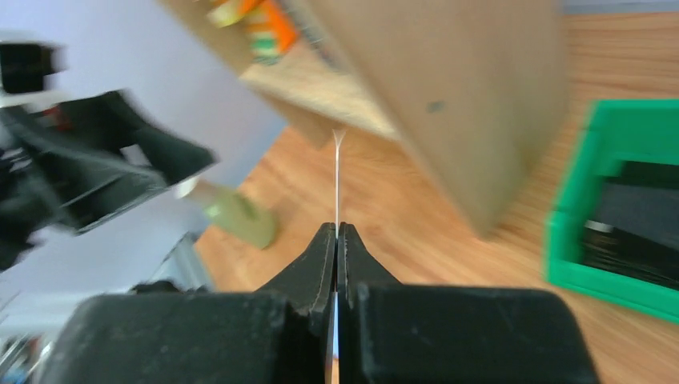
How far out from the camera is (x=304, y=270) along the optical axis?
9.2 centimetres

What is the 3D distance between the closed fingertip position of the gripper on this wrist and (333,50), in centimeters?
12.6

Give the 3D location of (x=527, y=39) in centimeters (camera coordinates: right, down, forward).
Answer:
(17.5, -13.8, 31.1)

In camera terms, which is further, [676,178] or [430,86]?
[676,178]

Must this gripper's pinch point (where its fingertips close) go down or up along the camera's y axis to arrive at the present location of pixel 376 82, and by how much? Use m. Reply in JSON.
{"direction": "up", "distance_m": 0.092}

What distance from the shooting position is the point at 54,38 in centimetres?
58.1

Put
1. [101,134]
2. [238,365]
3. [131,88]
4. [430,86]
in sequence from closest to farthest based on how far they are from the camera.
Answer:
1. [238,365]
2. [430,86]
3. [101,134]
4. [131,88]

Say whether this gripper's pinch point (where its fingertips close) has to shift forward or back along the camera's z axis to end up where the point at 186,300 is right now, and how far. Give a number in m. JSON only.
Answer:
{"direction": "back", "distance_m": 0.115}

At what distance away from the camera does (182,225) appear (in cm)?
84.1

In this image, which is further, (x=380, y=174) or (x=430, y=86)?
(x=380, y=174)

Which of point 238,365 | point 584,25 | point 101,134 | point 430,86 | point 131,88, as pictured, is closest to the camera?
point 238,365

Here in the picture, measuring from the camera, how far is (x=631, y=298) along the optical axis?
0.279 m

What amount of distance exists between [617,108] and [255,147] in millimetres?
718

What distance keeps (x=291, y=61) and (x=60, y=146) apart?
0.980 ft

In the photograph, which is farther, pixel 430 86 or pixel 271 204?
pixel 271 204

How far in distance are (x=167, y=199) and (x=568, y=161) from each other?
77.9cm

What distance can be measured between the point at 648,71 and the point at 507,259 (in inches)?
10.84

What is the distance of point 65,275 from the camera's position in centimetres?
73.6

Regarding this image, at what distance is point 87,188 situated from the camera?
254 mm

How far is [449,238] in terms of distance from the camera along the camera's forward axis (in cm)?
43.7

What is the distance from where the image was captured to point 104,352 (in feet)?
0.101

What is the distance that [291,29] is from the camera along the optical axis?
0.492 m

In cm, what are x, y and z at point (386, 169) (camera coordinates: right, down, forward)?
(8.2, -3.4, 56.3)

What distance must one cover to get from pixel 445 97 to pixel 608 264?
0.738ft

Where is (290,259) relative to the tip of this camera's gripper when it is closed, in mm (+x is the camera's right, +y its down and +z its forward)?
(-73, 101, 440)

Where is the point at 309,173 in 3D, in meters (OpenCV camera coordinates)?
(-0.052, -0.034, 0.679)

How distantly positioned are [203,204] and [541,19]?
1.672ft
